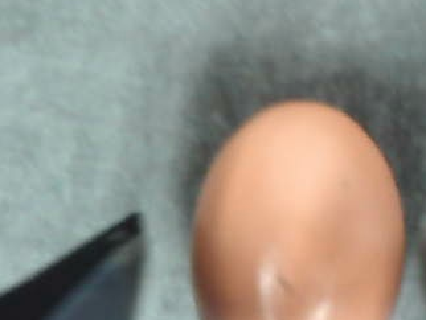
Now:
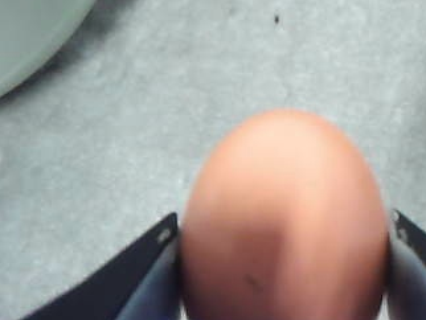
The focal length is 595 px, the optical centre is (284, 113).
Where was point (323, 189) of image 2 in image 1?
moved
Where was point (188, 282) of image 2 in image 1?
on the gripper
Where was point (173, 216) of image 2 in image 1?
on the gripper
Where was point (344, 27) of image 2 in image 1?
out of view
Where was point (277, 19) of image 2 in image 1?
out of view
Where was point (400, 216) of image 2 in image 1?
on the gripper
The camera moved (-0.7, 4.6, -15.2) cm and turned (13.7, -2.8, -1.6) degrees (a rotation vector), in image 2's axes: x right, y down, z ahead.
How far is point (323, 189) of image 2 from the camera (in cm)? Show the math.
In image 1: it moved, so can't triangulate
Estimated depth ≈ 10.9 cm
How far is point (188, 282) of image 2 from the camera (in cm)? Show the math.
In image 1: it moves with the camera, so can't triangulate
Estimated depth ≈ 11.3 cm
